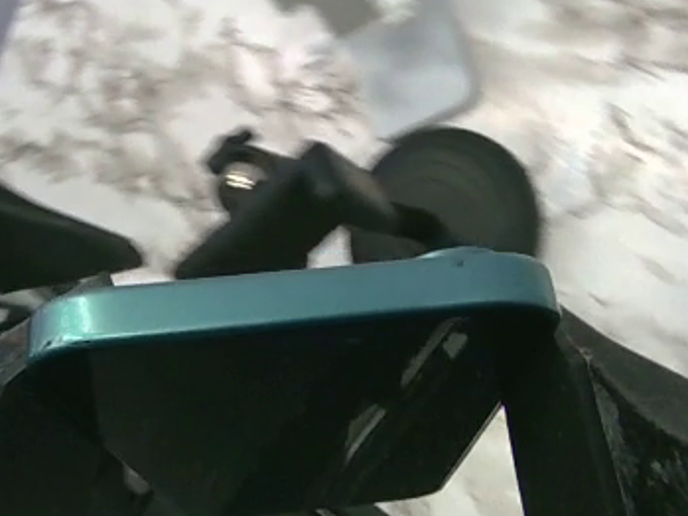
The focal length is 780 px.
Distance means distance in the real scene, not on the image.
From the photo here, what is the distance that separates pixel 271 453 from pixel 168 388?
0.118 ft

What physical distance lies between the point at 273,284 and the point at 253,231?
0.530 feet

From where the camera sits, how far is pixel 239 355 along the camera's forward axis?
101 mm

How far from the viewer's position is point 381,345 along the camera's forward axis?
0.343 ft

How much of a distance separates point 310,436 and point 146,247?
441 mm

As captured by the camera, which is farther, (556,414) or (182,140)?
(182,140)

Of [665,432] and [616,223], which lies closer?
[665,432]

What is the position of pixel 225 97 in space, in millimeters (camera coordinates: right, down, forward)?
(-81, -110, 521)

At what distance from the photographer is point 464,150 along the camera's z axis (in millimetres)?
409

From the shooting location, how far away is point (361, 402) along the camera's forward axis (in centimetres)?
12.3

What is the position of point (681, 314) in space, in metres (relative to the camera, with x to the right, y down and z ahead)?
(0.156, 0.026, 0.361)

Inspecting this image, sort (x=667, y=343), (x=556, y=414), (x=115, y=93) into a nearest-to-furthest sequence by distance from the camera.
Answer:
(x=556, y=414) < (x=667, y=343) < (x=115, y=93)

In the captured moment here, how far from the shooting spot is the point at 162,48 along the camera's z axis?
558 millimetres

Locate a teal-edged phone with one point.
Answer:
[298,371]

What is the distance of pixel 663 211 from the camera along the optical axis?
0.367 m

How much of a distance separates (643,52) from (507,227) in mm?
110

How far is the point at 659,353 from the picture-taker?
14.38 inches

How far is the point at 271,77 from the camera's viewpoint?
1.646ft
